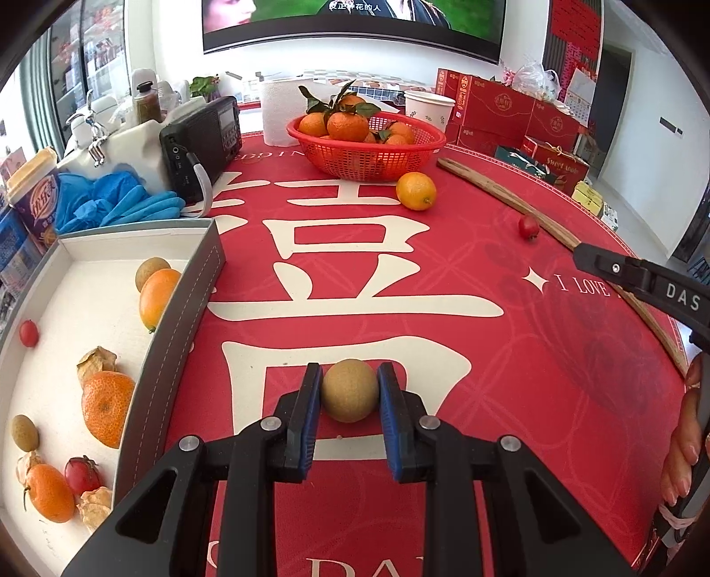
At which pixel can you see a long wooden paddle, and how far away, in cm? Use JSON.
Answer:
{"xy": [550, 222], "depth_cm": 22.4}

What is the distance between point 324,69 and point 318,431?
73.02 inches

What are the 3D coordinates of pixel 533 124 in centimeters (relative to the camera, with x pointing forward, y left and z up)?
(94.7, -97.1, 94.1)

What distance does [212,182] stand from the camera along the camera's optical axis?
0.804 ft

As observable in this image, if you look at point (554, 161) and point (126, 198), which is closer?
point (126, 198)

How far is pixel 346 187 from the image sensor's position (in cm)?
24.4

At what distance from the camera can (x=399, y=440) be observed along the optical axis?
6.9 centimetres

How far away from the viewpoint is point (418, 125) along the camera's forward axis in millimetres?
276

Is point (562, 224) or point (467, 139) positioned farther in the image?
point (467, 139)

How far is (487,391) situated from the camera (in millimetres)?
124

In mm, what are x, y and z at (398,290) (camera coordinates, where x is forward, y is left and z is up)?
(165, -31, 8)

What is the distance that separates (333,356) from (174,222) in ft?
0.45

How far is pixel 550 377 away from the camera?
4.99 inches

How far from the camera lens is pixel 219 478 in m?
0.06

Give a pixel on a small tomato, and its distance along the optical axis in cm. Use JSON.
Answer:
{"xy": [528, 227], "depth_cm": 19.9}

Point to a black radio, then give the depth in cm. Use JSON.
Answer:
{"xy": [209, 142], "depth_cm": 21.8}

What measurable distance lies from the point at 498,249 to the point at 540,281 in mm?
44

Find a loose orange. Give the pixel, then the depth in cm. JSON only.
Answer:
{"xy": [416, 191], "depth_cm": 20.1}

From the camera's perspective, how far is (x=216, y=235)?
0.15 metres

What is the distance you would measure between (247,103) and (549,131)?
1.71 meters

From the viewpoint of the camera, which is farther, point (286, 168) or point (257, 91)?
point (257, 91)

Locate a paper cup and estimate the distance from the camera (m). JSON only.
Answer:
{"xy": [428, 109], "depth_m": 0.272}

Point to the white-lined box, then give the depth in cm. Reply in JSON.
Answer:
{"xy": [187, 306], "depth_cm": 12.6}
